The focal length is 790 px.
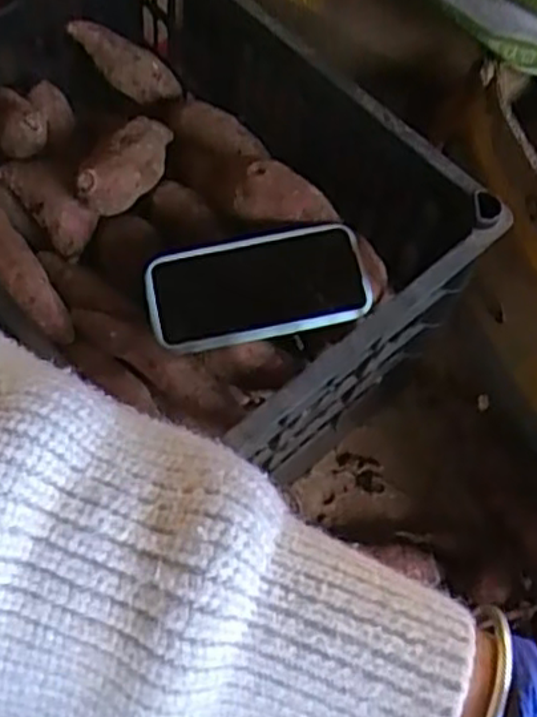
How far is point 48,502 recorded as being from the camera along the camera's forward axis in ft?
0.717

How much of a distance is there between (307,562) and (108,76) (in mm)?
695

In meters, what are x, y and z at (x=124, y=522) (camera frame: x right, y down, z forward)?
(-0.040, 0.045, 0.221)

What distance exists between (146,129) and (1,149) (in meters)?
0.133

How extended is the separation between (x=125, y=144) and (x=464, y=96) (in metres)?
0.334

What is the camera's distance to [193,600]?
0.683 feet

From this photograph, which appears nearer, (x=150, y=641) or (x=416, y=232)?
(x=150, y=641)

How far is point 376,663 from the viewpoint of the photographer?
213 millimetres

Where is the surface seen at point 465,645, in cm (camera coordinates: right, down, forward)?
(5.3, 7.6, 21.8)

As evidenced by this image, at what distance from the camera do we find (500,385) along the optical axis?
0.849m

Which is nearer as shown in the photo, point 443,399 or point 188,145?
point 188,145

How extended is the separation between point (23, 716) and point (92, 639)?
0.042 m

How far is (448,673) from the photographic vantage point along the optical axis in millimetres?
212

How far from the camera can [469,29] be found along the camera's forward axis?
0.699m

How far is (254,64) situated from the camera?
0.702m

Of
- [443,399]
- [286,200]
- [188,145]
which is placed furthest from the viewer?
[443,399]

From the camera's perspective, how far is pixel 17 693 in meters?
0.227

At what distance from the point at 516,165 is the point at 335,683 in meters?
0.555

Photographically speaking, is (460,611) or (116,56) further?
(116,56)

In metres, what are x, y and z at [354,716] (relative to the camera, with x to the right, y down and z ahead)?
(0.022, 0.094, 0.215)

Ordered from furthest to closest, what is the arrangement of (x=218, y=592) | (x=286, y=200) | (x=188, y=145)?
(x=188, y=145) > (x=286, y=200) > (x=218, y=592)

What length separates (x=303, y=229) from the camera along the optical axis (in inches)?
25.04

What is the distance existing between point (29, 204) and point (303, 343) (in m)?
0.275
